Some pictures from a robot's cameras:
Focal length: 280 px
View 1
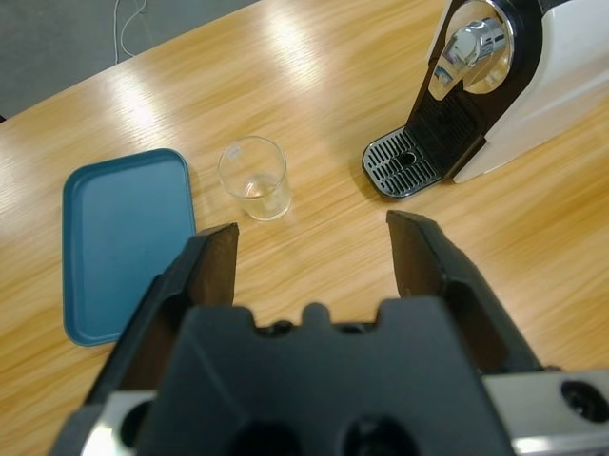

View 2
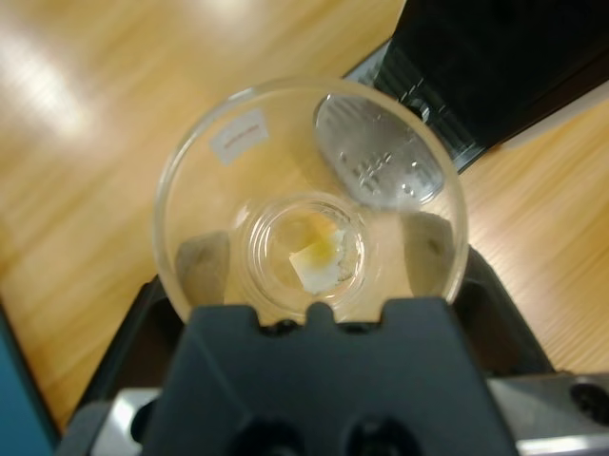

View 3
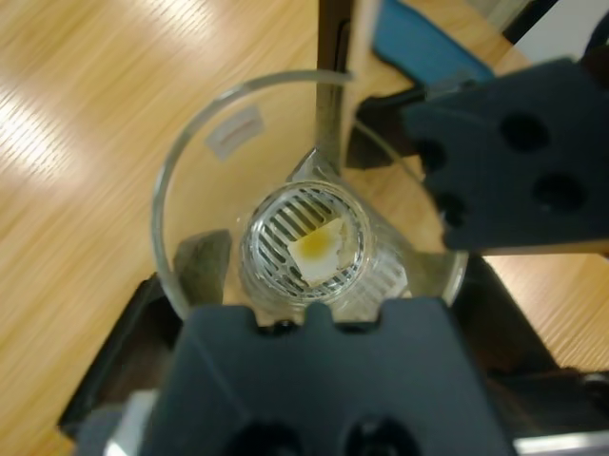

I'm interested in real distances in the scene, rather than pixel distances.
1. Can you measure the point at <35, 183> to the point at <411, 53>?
0.250 m
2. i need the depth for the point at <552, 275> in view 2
0.185 m
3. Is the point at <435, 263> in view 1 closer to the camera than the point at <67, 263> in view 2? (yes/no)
yes
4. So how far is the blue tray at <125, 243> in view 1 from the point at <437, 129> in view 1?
0.403 m
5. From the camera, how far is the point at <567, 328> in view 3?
0.173 m
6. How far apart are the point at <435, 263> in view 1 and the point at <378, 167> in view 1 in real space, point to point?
0.291 m
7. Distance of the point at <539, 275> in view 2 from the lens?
0.185 m
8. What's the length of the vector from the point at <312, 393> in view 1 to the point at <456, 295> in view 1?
0.051 m
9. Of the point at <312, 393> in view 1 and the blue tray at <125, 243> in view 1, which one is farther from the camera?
the blue tray at <125, 243> in view 1
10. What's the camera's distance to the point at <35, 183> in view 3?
0.172 m
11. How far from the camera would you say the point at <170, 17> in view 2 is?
0.184 m
